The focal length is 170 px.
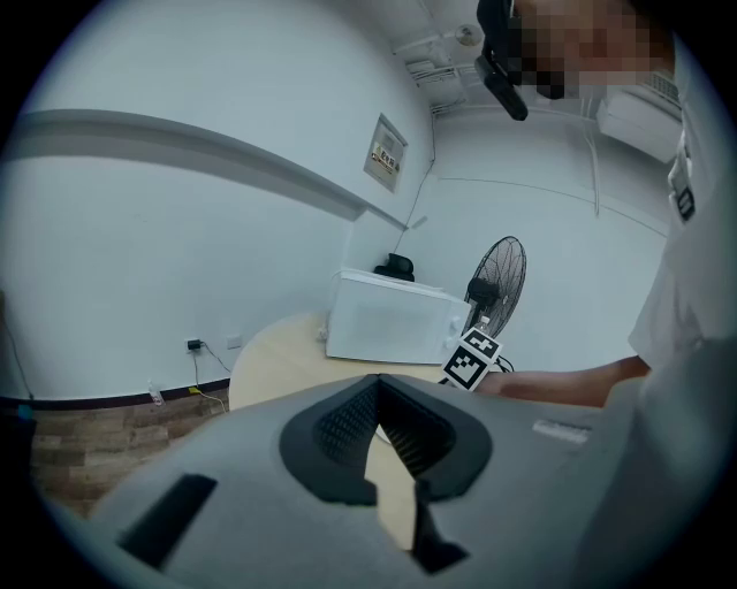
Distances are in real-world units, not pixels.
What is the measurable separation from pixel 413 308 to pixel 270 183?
106.3cm

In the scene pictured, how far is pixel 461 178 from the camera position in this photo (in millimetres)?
1518

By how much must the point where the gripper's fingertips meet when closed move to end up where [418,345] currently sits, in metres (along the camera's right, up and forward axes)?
(0.151, -0.122, 0.449)

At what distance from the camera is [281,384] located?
1.179 feet

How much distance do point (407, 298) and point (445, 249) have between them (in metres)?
1.405

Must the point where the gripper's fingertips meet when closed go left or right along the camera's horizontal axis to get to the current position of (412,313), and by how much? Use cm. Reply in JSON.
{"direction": "right", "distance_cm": 11.9}

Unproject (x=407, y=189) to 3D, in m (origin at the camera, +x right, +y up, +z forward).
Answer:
(0.363, 1.055, 1.590)

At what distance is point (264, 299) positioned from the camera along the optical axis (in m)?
1.048

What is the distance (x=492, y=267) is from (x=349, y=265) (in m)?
1.081

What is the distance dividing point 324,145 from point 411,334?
1.136m

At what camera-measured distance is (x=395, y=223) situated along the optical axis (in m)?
1.699

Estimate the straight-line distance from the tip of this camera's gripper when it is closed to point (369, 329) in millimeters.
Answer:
402

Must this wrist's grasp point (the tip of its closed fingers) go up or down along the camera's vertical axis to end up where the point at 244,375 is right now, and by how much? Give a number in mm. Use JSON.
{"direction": "down", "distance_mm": 145}

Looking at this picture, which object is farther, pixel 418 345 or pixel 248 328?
pixel 248 328

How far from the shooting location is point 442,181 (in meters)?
1.635

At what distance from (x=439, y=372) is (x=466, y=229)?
1.488 m

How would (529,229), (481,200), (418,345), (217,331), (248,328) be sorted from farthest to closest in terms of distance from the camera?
(481,200), (529,229), (248,328), (217,331), (418,345)

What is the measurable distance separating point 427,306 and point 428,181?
1816mm

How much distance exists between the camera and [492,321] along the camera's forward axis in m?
1.054

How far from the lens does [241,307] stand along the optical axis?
3.089 ft

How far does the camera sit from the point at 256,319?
1038mm

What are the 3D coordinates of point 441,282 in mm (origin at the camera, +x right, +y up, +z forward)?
(712, 111, 1687)

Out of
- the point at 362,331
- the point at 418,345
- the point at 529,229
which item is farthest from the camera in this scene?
the point at 529,229

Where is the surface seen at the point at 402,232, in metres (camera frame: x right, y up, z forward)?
(0.343, 0.663, 1.833)

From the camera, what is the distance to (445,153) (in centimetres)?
158.8

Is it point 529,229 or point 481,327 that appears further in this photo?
point 529,229
